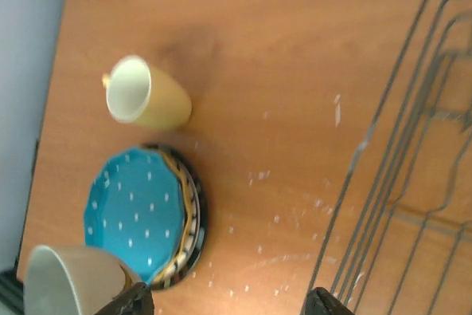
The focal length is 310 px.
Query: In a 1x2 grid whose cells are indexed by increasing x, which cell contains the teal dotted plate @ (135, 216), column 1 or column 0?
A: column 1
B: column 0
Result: B: column 0
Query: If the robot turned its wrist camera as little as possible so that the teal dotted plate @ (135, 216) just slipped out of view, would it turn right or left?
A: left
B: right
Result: B: right
